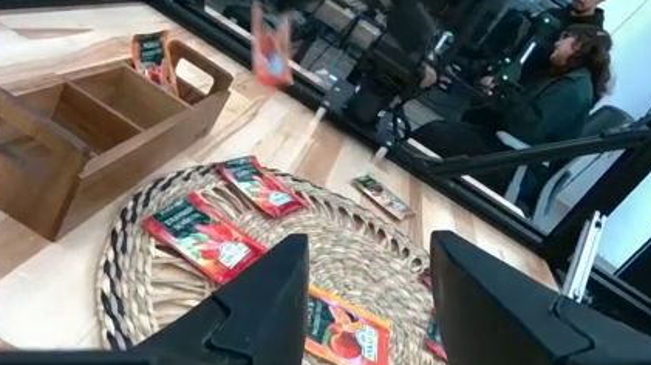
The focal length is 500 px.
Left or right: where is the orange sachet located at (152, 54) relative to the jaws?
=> left
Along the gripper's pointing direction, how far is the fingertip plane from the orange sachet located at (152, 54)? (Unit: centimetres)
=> 36.8
